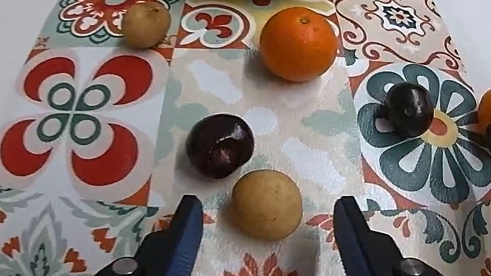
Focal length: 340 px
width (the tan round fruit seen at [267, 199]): 27mm
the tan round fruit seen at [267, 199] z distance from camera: 120mm
